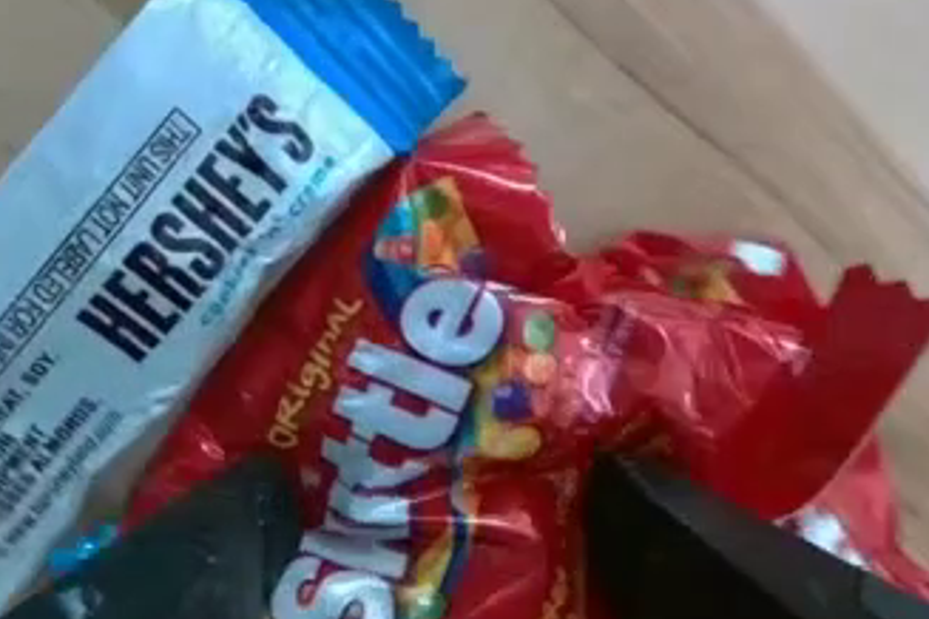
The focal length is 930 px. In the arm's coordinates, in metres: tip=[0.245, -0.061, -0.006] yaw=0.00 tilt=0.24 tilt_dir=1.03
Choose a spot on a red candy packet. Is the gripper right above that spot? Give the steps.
Red candy packet: pixel (450, 359)
Spot straight below the gripper: (458, 506)
Error right in the picture ≈ -0.003 m
Error up in the picture ≈ 0.018 m
Picture right, in the arm's axes = (cos(yaw), sin(yaw)) = (cos(0.00), sin(0.00)) = (1.000, 0.000)
Picture up, in the arm's axes = (-sin(yaw), cos(yaw)) = (0.000, 1.000)
Move = error right × picture right + error up × picture up = -0.003 × (1.000, 0.000) + 0.018 × (0.000, 1.000) = (-0.003, 0.018) m
Target = tip + move = (0.245, -0.061) + (-0.003, 0.018) = (0.242, -0.043) m
Distance to move = √((-0.003)² + 0.018²) = 0.018 m
Lined up (within 0.02 m)? 0.018 < 0.02, so yes
